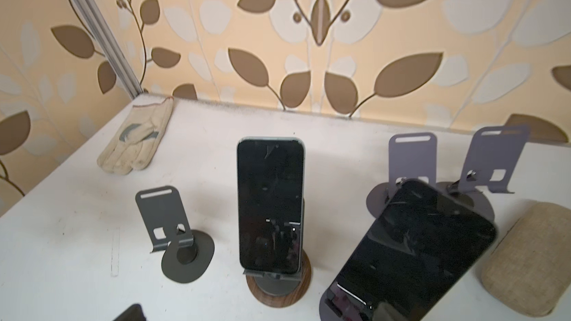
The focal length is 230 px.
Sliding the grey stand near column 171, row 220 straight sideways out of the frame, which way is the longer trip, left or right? right
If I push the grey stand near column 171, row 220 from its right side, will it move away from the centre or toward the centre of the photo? away from the centre
